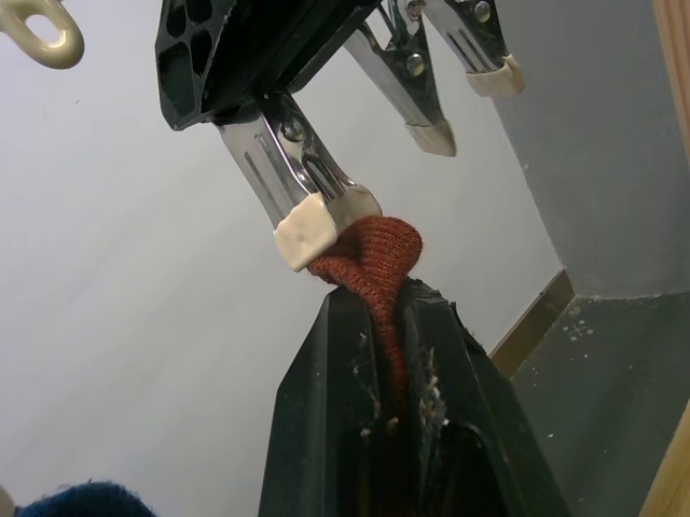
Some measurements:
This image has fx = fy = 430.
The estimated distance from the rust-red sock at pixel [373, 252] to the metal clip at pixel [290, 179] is three centimetres.
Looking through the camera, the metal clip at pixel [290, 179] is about ten centimetres away.
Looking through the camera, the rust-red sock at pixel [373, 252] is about nine centimetres away.
